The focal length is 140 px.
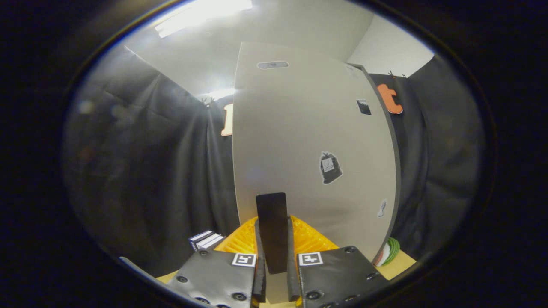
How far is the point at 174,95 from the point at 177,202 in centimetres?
74.9

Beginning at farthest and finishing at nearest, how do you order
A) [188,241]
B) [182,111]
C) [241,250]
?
[182,111]
[188,241]
[241,250]

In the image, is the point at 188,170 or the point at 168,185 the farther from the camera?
the point at 188,170

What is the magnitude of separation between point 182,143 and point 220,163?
0.991 ft

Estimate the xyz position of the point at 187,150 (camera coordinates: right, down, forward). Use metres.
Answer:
(-0.590, -0.066, 0.781)

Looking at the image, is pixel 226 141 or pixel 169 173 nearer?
pixel 169 173

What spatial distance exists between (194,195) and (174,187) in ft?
0.58

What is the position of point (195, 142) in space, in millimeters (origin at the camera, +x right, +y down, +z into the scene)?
(-588, -138, 871)

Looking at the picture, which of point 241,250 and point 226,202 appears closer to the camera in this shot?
point 241,250

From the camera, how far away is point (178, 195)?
0.64m

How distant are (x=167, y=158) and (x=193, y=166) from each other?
239 mm

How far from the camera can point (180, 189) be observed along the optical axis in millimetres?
659

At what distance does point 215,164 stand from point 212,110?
22.56 inches

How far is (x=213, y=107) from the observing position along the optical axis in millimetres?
1069

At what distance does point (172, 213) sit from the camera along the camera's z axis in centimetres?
55.5

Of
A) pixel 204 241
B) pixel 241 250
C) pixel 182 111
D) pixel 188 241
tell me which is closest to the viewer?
pixel 241 250

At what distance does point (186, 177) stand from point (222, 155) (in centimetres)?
30.0

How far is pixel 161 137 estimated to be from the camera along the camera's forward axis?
55.1 centimetres

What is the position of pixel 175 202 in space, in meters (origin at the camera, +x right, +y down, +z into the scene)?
(-0.575, 0.277, 0.598)

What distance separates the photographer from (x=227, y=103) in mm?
1028

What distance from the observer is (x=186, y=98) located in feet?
2.46

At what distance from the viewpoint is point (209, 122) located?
1015 millimetres

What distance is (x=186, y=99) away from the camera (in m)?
0.75
